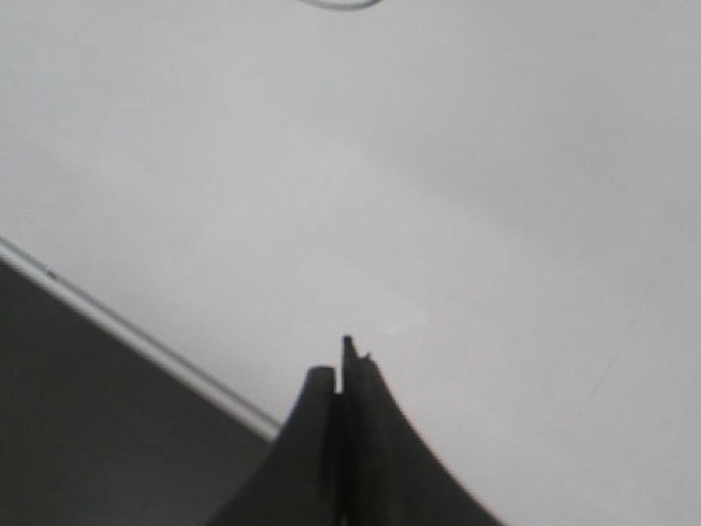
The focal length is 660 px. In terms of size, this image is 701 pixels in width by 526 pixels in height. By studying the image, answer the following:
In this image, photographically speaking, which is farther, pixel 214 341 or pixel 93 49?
pixel 214 341

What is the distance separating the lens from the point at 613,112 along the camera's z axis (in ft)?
1.03

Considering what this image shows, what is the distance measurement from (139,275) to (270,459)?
406mm

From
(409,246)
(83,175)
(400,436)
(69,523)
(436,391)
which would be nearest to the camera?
(400,436)

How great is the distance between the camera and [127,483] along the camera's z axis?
1097 mm

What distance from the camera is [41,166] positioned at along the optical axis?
461 mm

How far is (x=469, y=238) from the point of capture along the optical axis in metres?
0.36

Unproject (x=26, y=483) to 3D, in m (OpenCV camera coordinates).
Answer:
(-0.517, 0.350, 1.074)

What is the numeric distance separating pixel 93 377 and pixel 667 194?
1056 mm

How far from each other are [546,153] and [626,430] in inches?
6.32

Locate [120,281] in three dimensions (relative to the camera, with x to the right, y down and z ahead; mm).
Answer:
(-164, 13, 474)

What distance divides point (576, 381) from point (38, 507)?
97.5 centimetres

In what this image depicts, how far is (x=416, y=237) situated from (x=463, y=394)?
4.00 inches

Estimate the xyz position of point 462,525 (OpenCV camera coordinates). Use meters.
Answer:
(0.011, 0.027, 0.070)

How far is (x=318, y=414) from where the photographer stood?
0.09 metres

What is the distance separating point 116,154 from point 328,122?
0.15m

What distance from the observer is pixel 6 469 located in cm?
107.8

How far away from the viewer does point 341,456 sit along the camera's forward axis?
8.8cm

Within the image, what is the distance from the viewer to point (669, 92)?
11.96 inches

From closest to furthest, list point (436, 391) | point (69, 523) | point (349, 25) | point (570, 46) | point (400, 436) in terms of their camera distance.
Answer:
point (400, 436), point (570, 46), point (349, 25), point (436, 391), point (69, 523)

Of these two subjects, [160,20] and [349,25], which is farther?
[160,20]

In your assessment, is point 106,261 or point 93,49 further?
point 106,261

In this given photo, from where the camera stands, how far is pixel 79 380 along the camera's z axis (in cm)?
115.7
